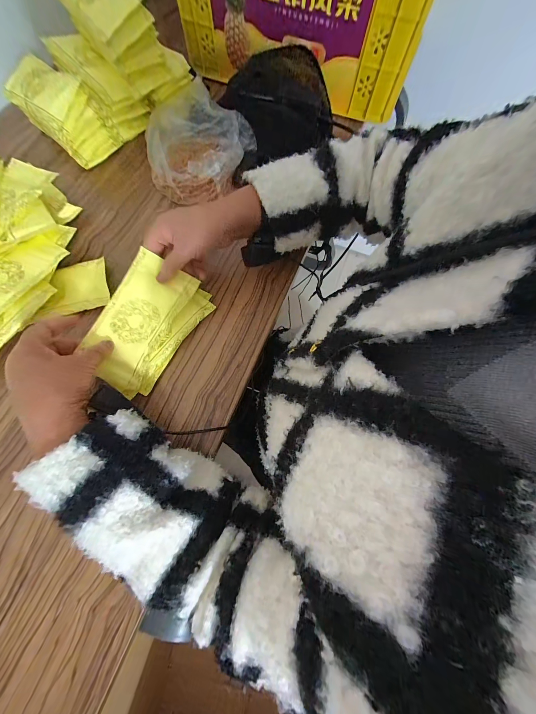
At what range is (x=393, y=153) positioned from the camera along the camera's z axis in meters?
0.283

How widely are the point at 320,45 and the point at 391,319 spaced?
60.4 cm

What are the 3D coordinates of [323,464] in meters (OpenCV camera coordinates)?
(0.035, 0.068, 0.158)

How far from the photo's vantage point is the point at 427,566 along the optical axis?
0.107m

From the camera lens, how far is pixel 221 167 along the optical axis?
1.387ft

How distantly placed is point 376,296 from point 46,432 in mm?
307

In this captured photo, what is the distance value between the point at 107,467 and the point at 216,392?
154mm

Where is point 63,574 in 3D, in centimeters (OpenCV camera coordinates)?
(-22.9, 24.4, 28.0)

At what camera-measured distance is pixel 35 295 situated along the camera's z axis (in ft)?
1.133

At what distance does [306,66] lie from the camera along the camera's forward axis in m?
0.424

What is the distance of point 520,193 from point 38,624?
1.837ft

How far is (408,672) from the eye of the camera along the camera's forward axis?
96 millimetres

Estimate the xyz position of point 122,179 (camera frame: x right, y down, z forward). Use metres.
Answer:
(-0.271, -0.330, 0.463)

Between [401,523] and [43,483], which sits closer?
[401,523]

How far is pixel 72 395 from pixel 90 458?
0.066 meters

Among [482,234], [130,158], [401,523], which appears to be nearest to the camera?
[401,523]

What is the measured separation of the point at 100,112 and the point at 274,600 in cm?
72.1

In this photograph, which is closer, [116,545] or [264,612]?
[264,612]

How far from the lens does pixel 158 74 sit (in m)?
0.431

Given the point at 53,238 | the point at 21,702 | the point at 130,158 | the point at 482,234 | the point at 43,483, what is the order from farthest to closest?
the point at 130,158, the point at 53,238, the point at 21,702, the point at 43,483, the point at 482,234

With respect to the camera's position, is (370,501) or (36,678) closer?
(370,501)

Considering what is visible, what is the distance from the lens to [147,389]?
0.337 metres

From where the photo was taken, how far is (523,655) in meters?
0.086
